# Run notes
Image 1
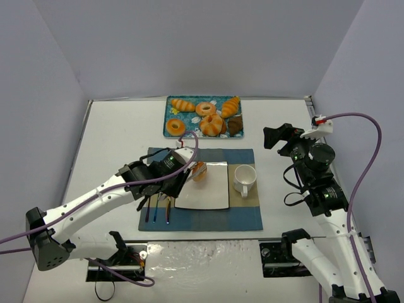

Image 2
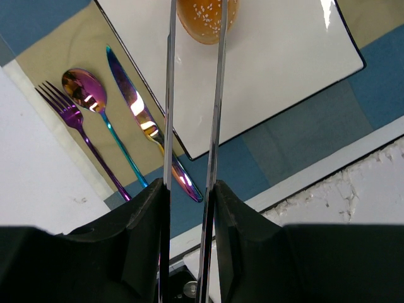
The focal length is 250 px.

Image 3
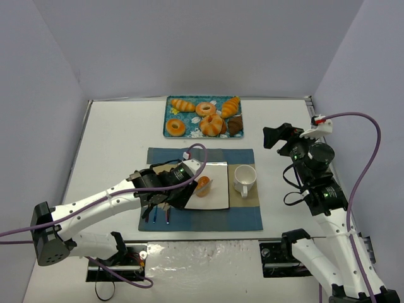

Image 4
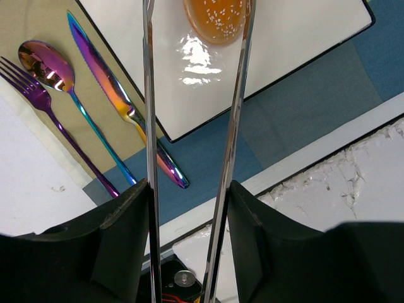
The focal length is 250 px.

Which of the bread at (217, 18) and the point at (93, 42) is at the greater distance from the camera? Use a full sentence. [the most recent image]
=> Checking the bread at (217, 18) against the point at (93, 42), the farther from the camera turns out to be the point at (93, 42).
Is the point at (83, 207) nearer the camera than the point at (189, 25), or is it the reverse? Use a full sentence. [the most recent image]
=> The point at (83, 207) and the point at (189, 25) differ in depth, and the closer of them is the point at (189, 25).
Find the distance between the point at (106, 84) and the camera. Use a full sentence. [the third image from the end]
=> In camera coordinates, the point at (106, 84) has a depth of 28.4 centimeters.
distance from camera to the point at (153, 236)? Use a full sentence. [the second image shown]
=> From where the picture was taken, the point at (153, 236) is about 11.1 centimeters away.
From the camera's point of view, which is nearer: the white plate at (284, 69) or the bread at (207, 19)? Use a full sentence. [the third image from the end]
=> Between the white plate at (284, 69) and the bread at (207, 19), the lens is nearest to the bread.
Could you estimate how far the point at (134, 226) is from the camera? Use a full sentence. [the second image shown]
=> In camera coordinates, the point at (134, 226) has a depth of 8.1 centimeters.
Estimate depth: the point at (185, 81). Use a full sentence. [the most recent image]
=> The point at (185, 81) is at a depth of 24.2 centimeters.
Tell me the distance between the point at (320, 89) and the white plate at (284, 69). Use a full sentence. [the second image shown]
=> The actual distance between the point at (320, 89) and the white plate at (284, 69) is close to 4.6 centimeters.
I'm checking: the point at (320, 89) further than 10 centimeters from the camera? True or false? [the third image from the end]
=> True.
